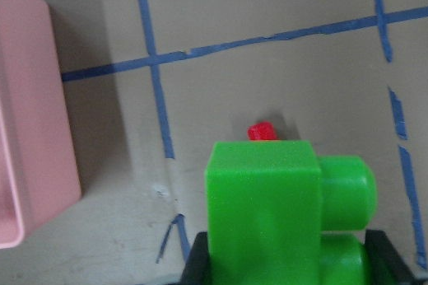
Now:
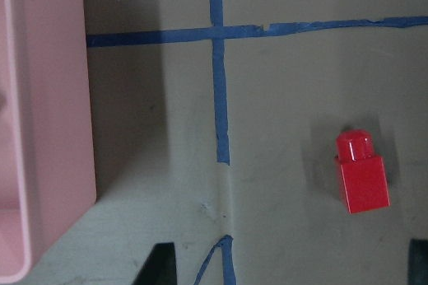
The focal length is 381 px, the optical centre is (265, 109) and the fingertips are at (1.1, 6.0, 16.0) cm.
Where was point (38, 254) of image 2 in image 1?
[30, 229]
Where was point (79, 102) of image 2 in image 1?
[58, 122]
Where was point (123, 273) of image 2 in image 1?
[107, 250]
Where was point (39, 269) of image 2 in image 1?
[47, 252]
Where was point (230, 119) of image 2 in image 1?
[170, 124]
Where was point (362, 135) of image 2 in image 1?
[264, 125]
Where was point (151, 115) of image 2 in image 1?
[113, 127]
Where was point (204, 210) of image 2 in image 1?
[160, 196]
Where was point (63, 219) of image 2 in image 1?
[50, 206]
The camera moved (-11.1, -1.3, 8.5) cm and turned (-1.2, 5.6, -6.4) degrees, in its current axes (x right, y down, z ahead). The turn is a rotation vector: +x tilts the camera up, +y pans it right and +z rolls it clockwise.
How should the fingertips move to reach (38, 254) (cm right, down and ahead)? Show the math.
Match in image 1: (30, 229)
Lens distortion: small
With the camera's turn undone = (30, 229) rotated by (1.2, -5.6, 6.4) degrees = (-36, 198)
Disparity in x = -36 − 38 = -74 px
Pixels from centre = -36 − 265 = -301 px
Depth = (focal length × move right − pixels from centre × move ahead) / disparity = (381 × (-11.1) − (-301) × 8.5) / (-74) = (-4229.1 − (-2558.5)) / (-74) = -1670.6 / (-74) = 22.6 cm
Right of the camera = (x − centre x) × depth / focal length = (38 − 265) × 22.6 / 381 = -13.5 cm
Down from the camera = (y − centre y) × depth / focal length = (254 − 109) × 22.6 / 381 = 8.6 cm
Offset = (right, down, depth) − fingertips = (-13.5, 8.6, 22.6) − (1.1, 6.0, 16.0) = (-14.6, 2.6, 6.6) cm
Between the fingers? no
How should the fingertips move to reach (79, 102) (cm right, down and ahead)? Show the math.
Match in image 1: (58, 122)
Lens distortion: small
With the camera's turn undone = (58, 122) rotated by (1.2, -5.6, 6.4) degrees = (7, 88)
Disparity in x = 7 − 79 = -72 px
Pixels from centre = 7 − 265 = -258 px
Depth = (focal length × move right − pixels from centre × move ahead) / disparity = (381 × (-11.1) − (-258) × 8.5) / (-72) = (-4229.1 − (-2193)) / (-72) = -2036.1 / (-72) = 28.3 cm
Right of the camera = (x − centre x) × depth / focal length = (79 − 265) × 28.3 / 381 = -13.8 cm
Down from the camera = (y − centre y) × depth / focal length = (102 − 109) × 28.3 / 381 = -0.5 cm
Offset = (right, down, depth) − fingertips = (-13.8, -0.5, 28.3) − (1.1, 6.0, 16.0) = (-14.9, -6.5, 12.3) cm
Between the fingers? no
